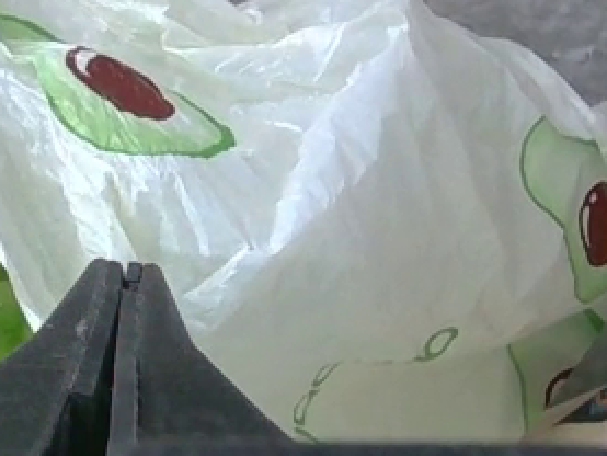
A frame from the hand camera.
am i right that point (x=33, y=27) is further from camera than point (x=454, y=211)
No
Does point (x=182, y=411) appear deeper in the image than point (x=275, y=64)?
No
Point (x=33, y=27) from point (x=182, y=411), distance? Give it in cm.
9.7
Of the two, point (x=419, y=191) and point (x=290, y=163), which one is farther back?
point (x=419, y=191)
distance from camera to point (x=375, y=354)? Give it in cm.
21.1
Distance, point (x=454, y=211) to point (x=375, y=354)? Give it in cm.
3.5
